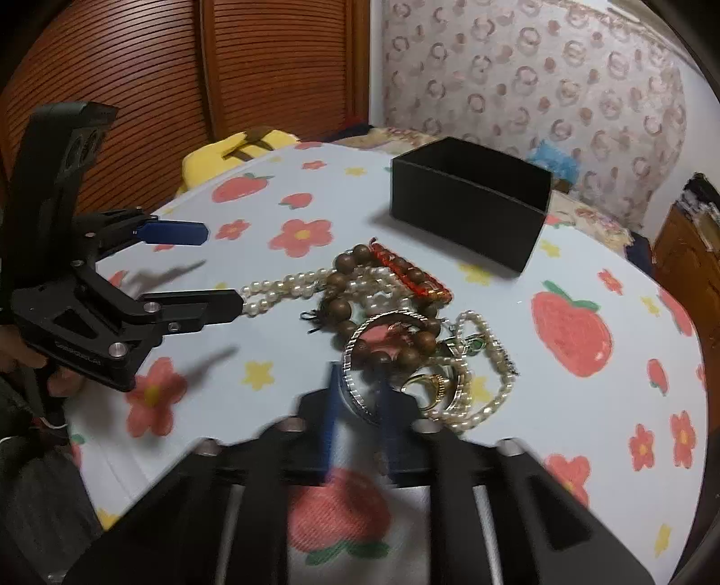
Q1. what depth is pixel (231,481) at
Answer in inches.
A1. 2.3 inches

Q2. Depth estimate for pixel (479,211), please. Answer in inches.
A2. 7.2 inches

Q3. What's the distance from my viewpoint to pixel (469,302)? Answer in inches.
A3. 6.9 inches

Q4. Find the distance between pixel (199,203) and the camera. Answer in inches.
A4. 11.5 inches

